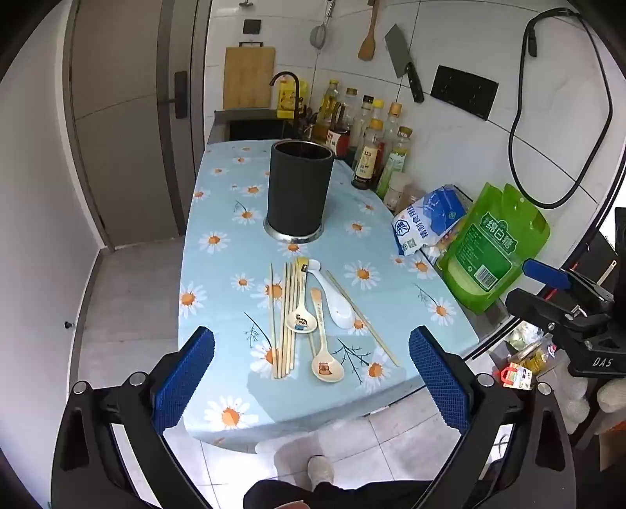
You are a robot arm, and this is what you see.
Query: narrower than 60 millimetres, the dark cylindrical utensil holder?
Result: no
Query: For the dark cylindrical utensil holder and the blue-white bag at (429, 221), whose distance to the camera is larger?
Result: the blue-white bag
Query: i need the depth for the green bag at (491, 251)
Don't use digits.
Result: three hundred forty millimetres
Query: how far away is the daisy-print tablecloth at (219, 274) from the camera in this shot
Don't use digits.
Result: three hundred sixty-seven millimetres
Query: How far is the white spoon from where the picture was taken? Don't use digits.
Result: three hundred forty-four millimetres
